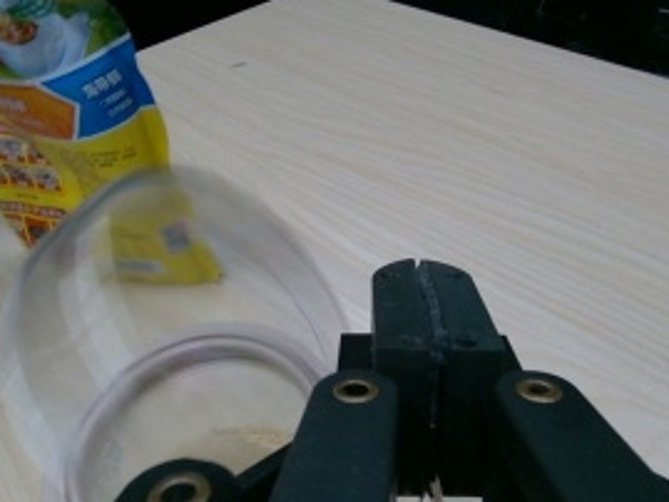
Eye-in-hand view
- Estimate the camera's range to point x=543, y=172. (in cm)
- 37.3 cm
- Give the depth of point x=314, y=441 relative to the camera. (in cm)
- 6.2 cm
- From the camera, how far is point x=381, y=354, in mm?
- 82 mm
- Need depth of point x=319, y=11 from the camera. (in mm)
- 621 mm
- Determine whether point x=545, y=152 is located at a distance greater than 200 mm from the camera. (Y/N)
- Y
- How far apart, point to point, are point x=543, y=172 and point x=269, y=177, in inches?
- 7.6 in
